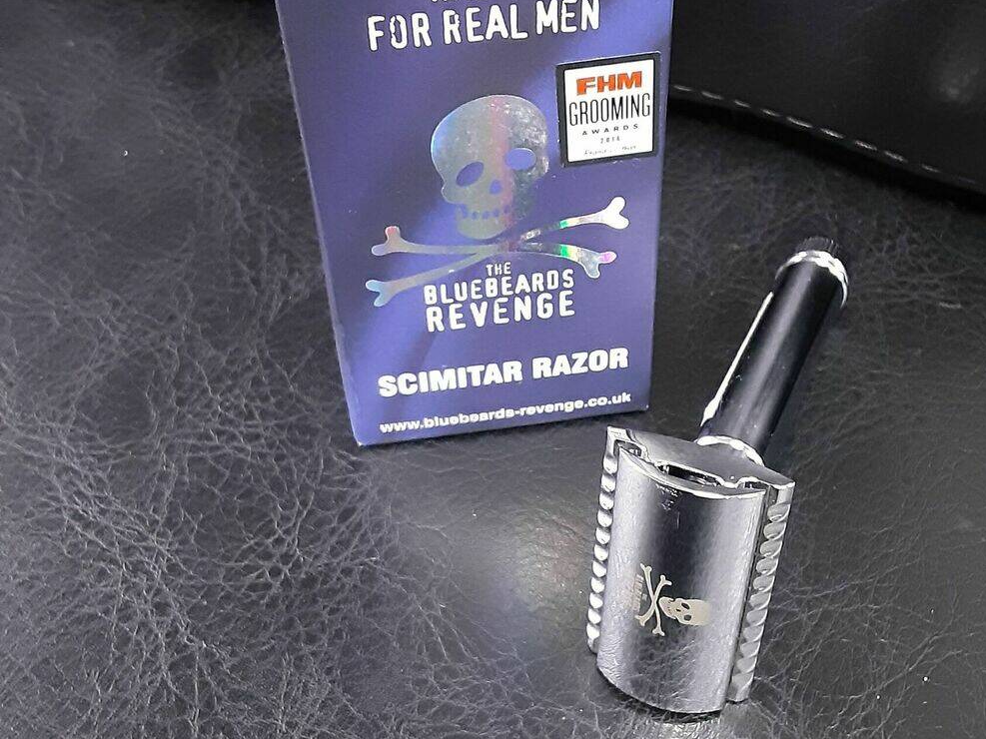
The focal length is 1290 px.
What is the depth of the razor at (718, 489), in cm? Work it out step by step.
Edge pixels: (810, 242), (693, 717)
Actual span across the view ≈ 8.1 cm
Span in pixels = √((810 - 693)² + (717 - 242)²) = 489 px
Distance from the camera = focal length × actual span / span in pixels = 1290 × 8.1 / 489 = 21.4 cm
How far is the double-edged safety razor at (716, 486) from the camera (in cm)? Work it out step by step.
Edge pixels: (806, 245), (690, 718)
Actual span across the view ≈ 8.0 cm
Span in pixels = √((806 - 690)² + (718 - 245)²) = 487 px
Distance from the camera = focal length × actual span / span in pixels = 1290 × 8.0 / 487 = 21.2 cm
